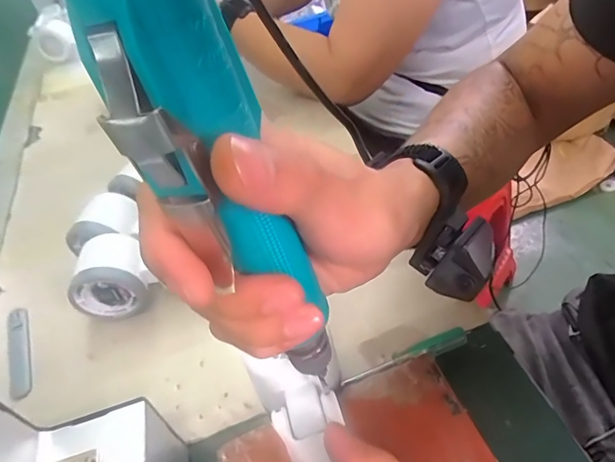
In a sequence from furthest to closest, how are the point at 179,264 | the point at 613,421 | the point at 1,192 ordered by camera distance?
the point at 1,192
the point at 613,421
the point at 179,264

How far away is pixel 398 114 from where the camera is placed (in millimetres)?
729

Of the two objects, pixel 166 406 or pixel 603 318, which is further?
pixel 603 318

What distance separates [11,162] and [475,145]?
1.959 ft

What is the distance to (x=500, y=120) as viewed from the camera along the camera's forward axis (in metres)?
0.321

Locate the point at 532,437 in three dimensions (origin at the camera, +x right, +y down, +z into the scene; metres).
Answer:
(0.144, 0.132, 0.280)

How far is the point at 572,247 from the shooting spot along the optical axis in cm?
123.5

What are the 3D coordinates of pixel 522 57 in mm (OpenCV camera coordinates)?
(165, -132, 335)

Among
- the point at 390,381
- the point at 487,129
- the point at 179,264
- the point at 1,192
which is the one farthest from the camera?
the point at 1,192

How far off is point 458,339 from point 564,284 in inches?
41.69

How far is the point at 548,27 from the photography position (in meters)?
0.311

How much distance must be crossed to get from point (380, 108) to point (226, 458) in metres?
0.595

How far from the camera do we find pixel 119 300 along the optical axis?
15.54 inches

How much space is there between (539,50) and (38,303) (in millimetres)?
476

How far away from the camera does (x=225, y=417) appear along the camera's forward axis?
0.324 metres

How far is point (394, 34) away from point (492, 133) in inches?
11.01

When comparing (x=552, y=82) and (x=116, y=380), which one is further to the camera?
(x=116, y=380)

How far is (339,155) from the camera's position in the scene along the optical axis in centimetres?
19.7

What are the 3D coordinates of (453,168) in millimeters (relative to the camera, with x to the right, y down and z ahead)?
(85, -36, 259)

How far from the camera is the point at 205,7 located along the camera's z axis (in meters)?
0.124

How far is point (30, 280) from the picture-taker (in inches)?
17.84

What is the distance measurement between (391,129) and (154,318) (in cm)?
50.8

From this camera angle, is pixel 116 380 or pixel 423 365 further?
pixel 116 380
